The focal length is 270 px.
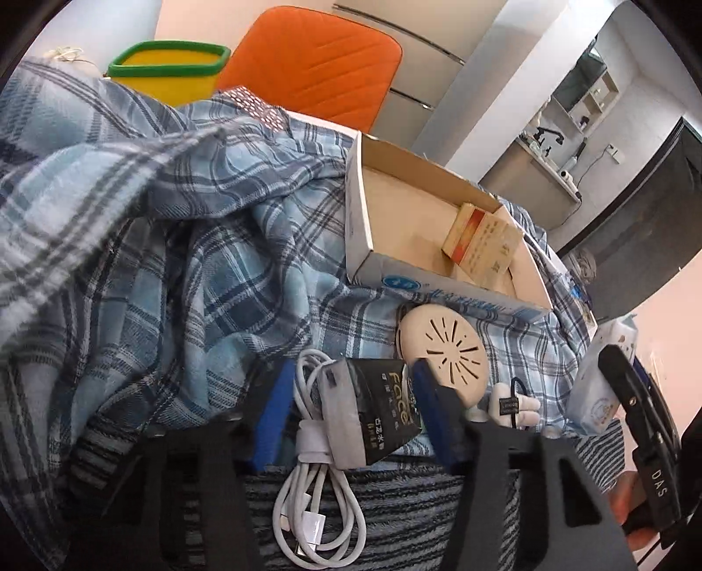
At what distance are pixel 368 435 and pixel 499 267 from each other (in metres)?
0.163

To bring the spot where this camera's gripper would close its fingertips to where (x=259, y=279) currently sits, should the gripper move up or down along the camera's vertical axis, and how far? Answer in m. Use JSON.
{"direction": "up", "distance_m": 0.044}

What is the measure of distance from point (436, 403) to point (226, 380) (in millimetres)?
101

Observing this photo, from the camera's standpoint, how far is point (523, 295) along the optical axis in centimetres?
28.7

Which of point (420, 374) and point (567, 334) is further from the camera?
point (567, 334)

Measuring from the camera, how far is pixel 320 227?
0.729ft

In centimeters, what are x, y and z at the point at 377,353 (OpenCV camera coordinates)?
(1.9, 4.1, 17.9)

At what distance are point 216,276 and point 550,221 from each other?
2.047 m

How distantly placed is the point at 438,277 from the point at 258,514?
0.181 m

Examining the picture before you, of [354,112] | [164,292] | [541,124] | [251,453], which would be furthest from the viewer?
[541,124]

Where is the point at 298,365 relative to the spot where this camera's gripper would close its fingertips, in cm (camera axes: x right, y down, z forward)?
(-2.5, 0.2, 0.0)

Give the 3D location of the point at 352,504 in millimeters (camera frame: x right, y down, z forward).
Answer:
(1, 92, 92)

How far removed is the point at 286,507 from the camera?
0.282ft

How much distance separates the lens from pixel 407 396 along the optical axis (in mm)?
131

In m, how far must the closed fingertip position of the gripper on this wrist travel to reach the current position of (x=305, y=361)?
0.023

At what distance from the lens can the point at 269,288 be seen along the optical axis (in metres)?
0.162

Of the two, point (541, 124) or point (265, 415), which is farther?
point (541, 124)

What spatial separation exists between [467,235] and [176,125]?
9.91 inches

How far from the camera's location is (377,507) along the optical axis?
0.097m

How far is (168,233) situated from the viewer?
0.141 meters

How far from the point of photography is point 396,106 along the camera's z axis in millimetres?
840

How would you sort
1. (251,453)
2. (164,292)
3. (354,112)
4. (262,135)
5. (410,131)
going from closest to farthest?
(251,453) < (164,292) < (262,135) < (354,112) < (410,131)

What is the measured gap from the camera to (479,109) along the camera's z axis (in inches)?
36.54

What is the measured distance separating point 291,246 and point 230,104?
0.678ft

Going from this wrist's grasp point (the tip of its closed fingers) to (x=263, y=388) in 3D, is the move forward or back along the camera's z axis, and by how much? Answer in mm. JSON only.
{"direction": "back", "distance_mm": 43}

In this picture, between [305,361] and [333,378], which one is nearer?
[333,378]

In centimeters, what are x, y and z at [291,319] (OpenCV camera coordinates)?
(-3.0, 1.4, 13.7)
